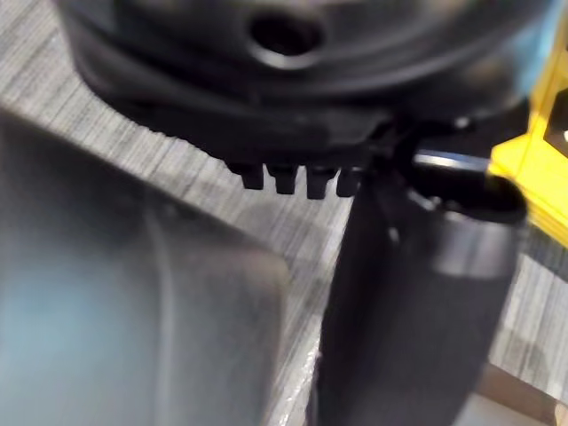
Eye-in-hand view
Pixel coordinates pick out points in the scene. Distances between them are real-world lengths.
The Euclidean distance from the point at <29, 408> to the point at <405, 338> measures 98mm.
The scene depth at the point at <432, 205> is 42mm.
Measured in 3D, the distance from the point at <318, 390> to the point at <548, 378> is 789mm.
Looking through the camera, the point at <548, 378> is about 571mm away.
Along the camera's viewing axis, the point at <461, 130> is 51mm out.
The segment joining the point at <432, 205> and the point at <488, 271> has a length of 14mm.
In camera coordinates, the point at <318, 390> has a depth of 71mm.
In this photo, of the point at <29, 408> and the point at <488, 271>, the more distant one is the point at <29, 408>.
